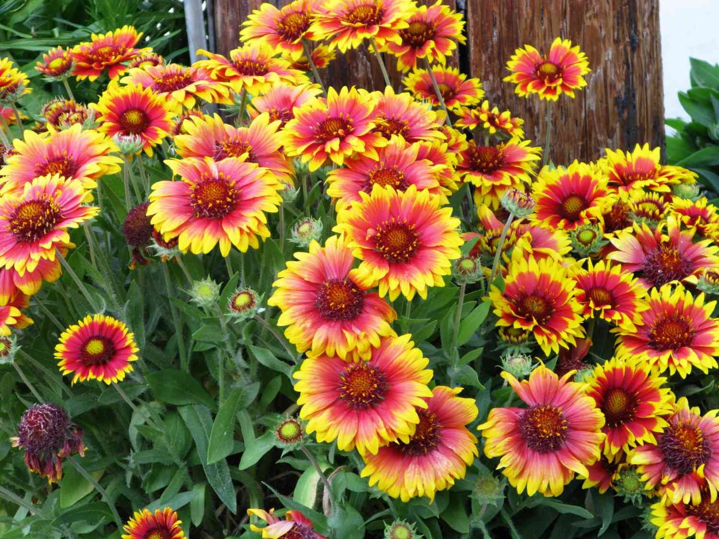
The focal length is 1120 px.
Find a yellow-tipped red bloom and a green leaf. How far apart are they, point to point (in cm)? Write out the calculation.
Yellow-tipped red bloom: pixel (365, 396), depth ≈ 57.7 cm
Green leaf: pixel (201, 442), depth ≈ 67.1 cm
Gap in the image plane ≈ 10.5 cm
Depth gap = 67.1 − 57.7 = 9.4 cm
Total distance = √(gap in the image plane² + depth gap²) = √(10.5² + 9.4²) = 14.1 cm
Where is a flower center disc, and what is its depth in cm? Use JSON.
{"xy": [684, 447], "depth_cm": 63.0}
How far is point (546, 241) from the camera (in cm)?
75.6
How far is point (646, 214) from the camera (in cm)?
77.8
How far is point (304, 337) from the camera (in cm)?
58.2
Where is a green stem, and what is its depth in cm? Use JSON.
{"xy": [98, 488], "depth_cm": 66.1}
